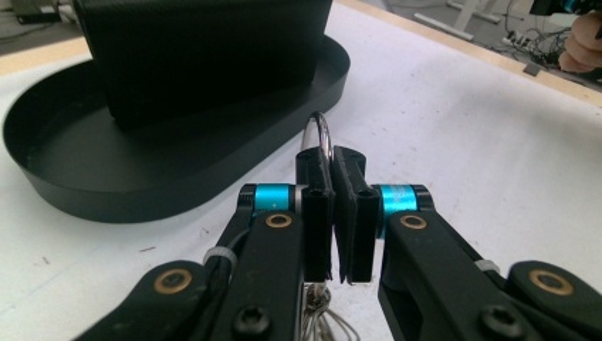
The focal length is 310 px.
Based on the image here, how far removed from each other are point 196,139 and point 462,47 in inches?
18.76

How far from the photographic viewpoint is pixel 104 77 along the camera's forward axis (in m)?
0.20

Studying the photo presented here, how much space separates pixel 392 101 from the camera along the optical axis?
32.6cm

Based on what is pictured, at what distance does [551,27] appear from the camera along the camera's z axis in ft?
8.26

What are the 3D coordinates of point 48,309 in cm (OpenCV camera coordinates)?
(-12.0, 6.7, 14.5)

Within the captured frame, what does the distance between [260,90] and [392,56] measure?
21.3 cm

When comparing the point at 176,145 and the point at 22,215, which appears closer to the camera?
the point at 22,215

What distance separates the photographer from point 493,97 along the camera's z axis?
36.9 cm

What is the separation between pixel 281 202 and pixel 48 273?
0.15 m

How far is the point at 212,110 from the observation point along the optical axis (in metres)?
0.27

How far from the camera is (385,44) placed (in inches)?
16.96

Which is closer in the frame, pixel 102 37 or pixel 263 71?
pixel 102 37

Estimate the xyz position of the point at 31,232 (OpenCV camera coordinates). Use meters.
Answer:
(-0.150, 0.035, 0.171)

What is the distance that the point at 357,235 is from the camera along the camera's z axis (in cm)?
8.1

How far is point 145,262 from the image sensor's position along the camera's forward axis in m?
0.17

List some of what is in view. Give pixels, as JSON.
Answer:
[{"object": "ring", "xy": [317, 131]}]

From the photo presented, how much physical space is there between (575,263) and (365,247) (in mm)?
221
